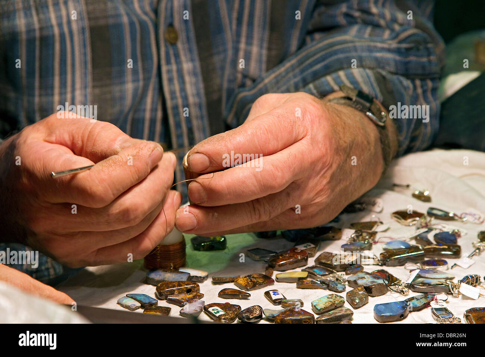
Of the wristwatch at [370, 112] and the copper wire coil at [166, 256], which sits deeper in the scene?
wristwatch
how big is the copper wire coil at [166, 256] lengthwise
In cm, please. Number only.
2.8
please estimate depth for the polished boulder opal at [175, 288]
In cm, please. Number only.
39.5
